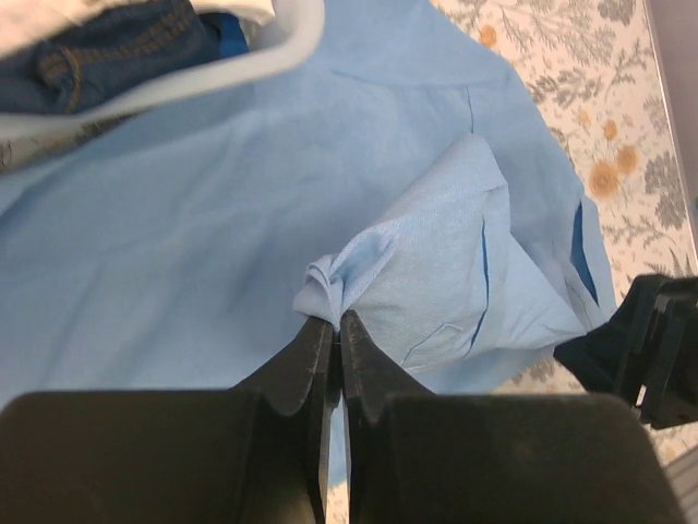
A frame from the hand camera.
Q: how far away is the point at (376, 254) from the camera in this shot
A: 0.151 m.
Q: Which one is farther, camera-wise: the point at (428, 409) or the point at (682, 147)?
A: The point at (682, 147).
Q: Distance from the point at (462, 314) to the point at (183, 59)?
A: 0.191 m.
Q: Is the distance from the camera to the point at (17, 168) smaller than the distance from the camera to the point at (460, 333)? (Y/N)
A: N.
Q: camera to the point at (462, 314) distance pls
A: 0.184 m.
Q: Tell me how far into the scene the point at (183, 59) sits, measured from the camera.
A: 0.223 m.
